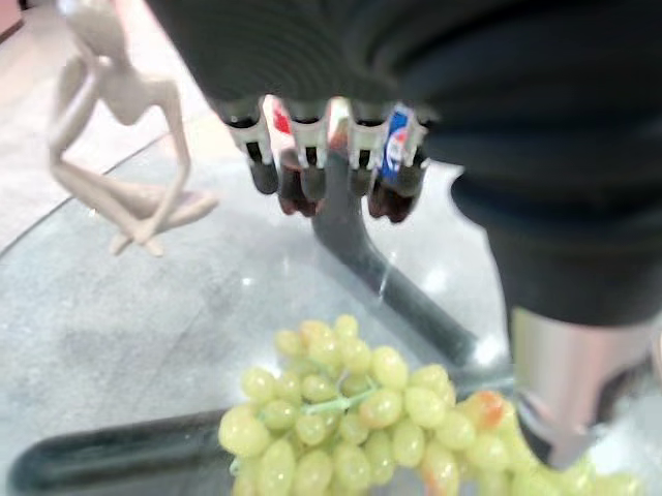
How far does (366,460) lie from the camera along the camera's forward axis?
0.678ft

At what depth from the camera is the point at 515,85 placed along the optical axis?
0.149 ft

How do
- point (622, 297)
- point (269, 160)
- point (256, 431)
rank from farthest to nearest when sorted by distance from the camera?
point (256, 431), point (269, 160), point (622, 297)

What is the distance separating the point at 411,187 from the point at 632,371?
10.6cm

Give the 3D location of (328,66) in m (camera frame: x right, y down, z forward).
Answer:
(-0.002, -0.044, 0.070)

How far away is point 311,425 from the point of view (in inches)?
8.47

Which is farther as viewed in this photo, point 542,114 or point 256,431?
point 256,431

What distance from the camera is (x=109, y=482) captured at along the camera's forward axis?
235mm

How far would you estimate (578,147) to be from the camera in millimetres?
46

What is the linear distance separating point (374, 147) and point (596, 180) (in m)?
0.103

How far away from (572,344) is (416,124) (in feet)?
0.306

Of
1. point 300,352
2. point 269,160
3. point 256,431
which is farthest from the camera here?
point 300,352

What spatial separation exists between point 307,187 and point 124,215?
11.34 inches

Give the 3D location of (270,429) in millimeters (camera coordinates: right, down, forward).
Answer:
(-46, 108, 218)

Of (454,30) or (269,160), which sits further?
(269,160)

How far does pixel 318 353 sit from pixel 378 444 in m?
0.074

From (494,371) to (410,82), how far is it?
0.320 m

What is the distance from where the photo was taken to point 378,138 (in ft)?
0.443

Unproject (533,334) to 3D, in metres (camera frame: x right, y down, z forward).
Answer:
(0.048, 0.016, 0.080)

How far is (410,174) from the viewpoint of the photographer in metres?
0.147

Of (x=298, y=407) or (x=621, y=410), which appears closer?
(x=621, y=410)

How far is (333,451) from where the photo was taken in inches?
8.39

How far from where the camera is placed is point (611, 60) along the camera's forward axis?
0.127 feet
